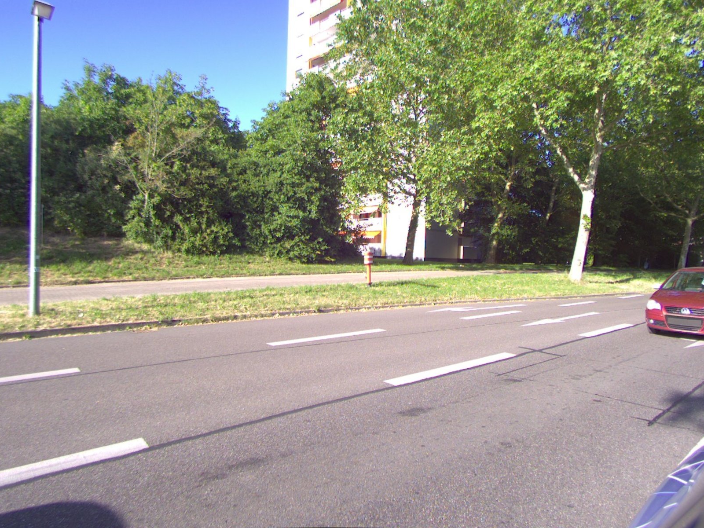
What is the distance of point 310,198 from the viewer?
22901mm

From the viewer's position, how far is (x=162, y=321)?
30.9 ft

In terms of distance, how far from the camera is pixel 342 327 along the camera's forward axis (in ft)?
31.8

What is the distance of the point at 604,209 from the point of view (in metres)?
43.1

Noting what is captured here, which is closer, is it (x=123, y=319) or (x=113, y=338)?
(x=113, y=338)

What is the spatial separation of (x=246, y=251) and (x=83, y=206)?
23.9ft

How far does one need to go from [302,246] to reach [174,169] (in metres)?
6.93

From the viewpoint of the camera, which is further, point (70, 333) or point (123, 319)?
point (123, 319)

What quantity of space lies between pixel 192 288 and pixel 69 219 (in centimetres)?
828

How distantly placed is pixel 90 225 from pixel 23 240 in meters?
2.54

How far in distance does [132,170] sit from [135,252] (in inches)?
145

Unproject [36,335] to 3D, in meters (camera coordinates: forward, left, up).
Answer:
(7.90, 5.90, -1.29)

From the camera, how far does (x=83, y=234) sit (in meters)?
18.2

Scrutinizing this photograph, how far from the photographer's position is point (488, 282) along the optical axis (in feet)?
62.4

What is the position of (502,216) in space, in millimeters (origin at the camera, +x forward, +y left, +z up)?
(36014, -12178, 3687)

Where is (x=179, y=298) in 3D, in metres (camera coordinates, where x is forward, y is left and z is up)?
(11.41, 4.58, -0.88)

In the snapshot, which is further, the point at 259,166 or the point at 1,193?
the point at 259,166

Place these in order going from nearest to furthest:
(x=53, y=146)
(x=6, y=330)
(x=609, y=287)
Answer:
(x=6, y=330) → (x=53, y=146) → (x=609, y=287)

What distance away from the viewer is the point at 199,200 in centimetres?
2013

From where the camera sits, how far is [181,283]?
583 inches

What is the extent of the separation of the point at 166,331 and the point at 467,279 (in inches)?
551

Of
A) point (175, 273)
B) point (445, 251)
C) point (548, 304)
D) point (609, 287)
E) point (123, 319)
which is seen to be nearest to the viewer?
point (123, 319)

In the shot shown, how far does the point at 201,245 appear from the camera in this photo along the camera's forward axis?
19.7 meters
